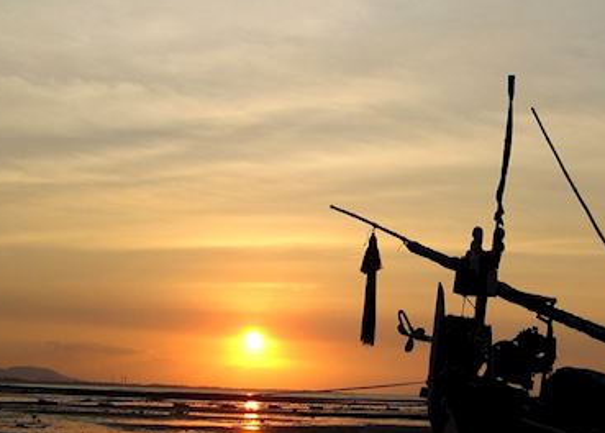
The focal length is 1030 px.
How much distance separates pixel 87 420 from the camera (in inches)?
2082

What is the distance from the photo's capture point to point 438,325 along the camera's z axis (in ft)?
75.3

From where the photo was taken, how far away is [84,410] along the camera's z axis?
2683 inches

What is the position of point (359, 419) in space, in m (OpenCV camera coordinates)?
(3.73, 13.22, 66.43)

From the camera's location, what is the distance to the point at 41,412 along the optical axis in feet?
203

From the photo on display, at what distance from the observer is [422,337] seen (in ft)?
80.6

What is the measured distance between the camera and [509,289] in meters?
29.4

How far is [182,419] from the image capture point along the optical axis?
59.9m

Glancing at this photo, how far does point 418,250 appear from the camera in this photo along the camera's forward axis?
30.2m

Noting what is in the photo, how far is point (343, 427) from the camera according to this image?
5250cm
